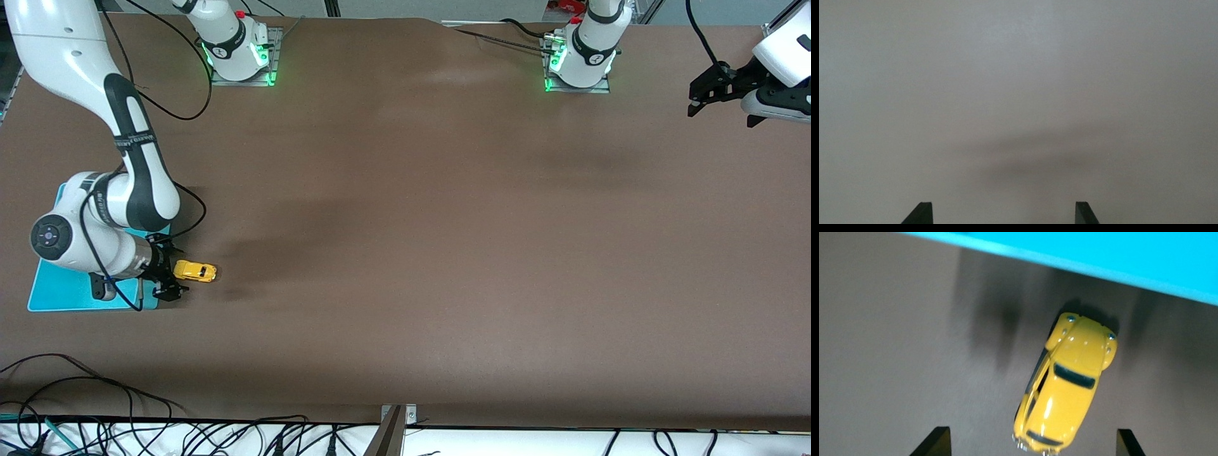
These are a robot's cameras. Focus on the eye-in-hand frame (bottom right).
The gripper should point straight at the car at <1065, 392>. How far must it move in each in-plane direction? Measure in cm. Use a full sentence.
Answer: The gripper is lined up with the car at <1065, 392> once it moves 1.8 centimetres to the right and 1.7 centimetres up.
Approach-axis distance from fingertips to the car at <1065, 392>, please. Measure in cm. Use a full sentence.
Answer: The approach-axis offset between the TCP and the car at <1065, 392> is 2.7 centimetres.
